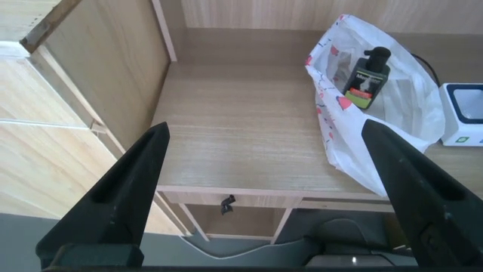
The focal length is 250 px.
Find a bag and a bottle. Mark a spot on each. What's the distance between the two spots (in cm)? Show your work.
Bag: pixel (406, 106), depth ≈ 49.7 cm
Bottle: pixel (367, 78), depth ≈ 45.9 cm
Offset in the image plane ≈ 10.7 cm
Depth offset = 49.7 − 45.9 = 3.8 cm
Distance = √(offset in the image plane² + depth offset²) = √(10.7² + 3.8²) = 11.4 cm
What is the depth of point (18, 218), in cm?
117.2
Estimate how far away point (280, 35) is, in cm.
66.0
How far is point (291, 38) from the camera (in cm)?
65.5
